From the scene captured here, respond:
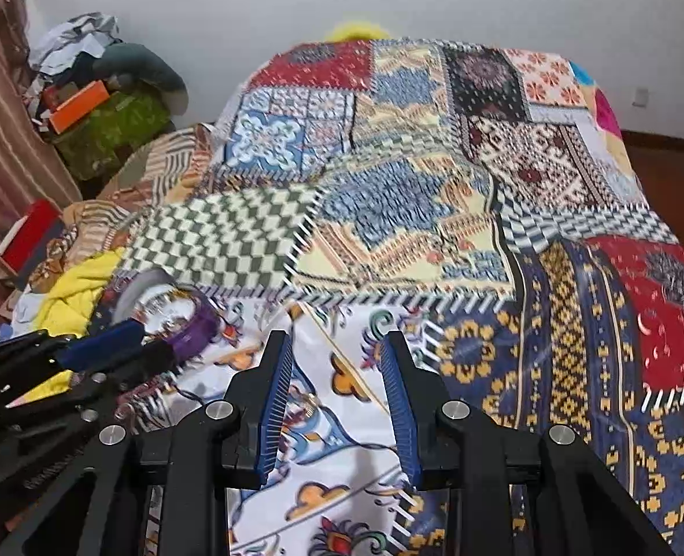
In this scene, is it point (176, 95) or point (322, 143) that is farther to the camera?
point (176, 95)

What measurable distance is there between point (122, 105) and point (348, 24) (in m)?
1.017

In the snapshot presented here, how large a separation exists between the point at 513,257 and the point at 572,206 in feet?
0.697

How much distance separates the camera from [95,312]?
1.069 feet

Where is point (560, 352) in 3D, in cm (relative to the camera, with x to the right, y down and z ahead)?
(14.4, 5.1, 20.1)

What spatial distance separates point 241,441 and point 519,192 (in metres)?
0.444

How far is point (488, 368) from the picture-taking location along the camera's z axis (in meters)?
0.215

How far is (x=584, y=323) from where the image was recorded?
198mm

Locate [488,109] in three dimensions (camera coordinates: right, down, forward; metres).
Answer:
(0.250, -0.278, 0.516)

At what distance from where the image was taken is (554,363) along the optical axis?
0.654 feet

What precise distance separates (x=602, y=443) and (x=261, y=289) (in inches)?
10.52

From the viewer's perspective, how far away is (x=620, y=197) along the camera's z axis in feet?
1.208

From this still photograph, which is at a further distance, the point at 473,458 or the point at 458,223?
the point at 458,223

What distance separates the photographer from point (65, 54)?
3.093ft

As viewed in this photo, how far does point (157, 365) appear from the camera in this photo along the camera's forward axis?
0.168m

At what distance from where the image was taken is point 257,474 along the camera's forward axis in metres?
0.065

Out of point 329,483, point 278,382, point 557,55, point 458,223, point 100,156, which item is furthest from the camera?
point 100,156

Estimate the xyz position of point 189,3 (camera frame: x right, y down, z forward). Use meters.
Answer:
(-0.637, -1.139, 1.067)

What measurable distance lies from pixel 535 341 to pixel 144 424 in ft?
0.949

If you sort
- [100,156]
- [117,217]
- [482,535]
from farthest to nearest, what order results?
[100,156]
[117,217]
[482,535]

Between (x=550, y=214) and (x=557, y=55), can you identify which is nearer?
(x=550, y=214)

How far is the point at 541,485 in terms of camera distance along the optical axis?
6.1 cm

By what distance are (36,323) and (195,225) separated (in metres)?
0.354
